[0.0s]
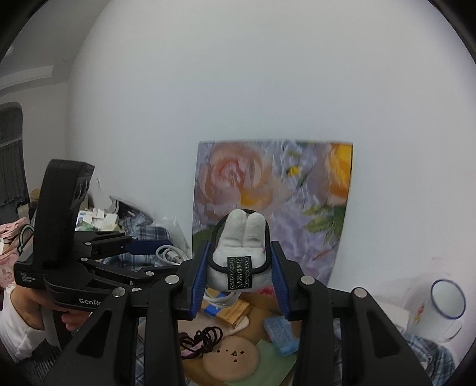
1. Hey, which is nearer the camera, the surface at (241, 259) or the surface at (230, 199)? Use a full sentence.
The surface at (241, 259) and the surface at (230, 199) differ in depth, and the closer of them is the surface at (241, 259).
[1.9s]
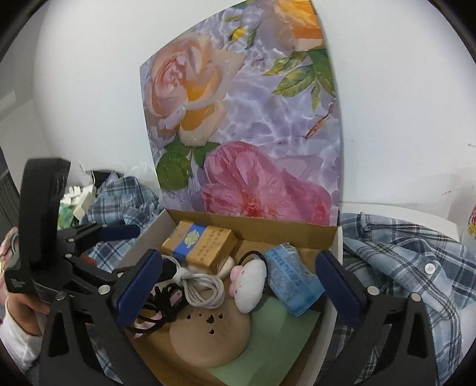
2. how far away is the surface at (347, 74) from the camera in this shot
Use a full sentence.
From the viewpoint of this photo, the surface at (347, 74) is 143mm away.
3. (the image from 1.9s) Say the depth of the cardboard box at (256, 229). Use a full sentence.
In camera coordinates, the cardboard box at (256, 229) has a depth of 199mm.
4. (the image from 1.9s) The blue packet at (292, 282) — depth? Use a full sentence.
Seen from the camera, the blue packet at (292, 282) lies at a depth of 123mm.
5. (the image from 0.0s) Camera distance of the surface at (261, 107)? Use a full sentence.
Along the camera's viewing axis, the surface at (261, 107) is 295mm out.
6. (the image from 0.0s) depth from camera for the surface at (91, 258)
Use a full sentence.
The camera sees the surface at (91, 258) at a depth of 120mm.
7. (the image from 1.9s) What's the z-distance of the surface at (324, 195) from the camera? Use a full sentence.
The surface at (324, 195) is at a depth of 167mm.
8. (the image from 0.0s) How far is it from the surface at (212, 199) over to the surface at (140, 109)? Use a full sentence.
Going straight from the surface at (212, 199) to the surface at (140, 109) covers 400mm.
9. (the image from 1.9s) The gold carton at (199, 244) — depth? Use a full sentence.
Relative to the camera, the gold carton at (199, 244) sits at a depth of 195mm.
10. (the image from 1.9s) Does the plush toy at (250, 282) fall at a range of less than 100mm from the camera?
no
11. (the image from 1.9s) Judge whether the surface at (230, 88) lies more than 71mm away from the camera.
yes
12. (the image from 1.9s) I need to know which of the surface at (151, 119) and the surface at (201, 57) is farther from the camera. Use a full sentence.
As for the surface at (151, 119) and the surface at (201, 57), the farther away is the surface at (151, 119).
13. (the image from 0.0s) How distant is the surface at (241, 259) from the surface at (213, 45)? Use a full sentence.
The distance of the surface at (213, 45) from the surface at (241, 259) is about 431mm.
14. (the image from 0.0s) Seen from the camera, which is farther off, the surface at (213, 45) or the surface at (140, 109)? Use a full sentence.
Of the surface at (213, 45) and the surface at (140, 109), the more remote from the camera is the surface at (140, 109).
